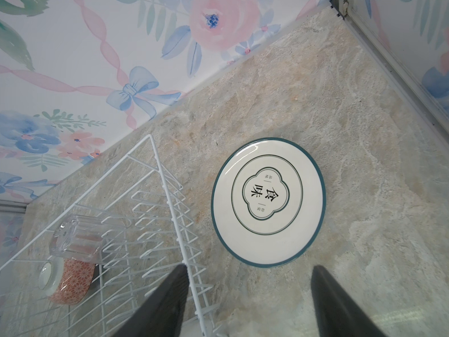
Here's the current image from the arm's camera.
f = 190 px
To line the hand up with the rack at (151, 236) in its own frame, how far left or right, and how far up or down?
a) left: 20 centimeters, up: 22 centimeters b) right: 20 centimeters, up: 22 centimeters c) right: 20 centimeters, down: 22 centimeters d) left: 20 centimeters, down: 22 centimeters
d
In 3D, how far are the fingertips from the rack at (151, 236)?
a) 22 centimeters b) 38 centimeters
b
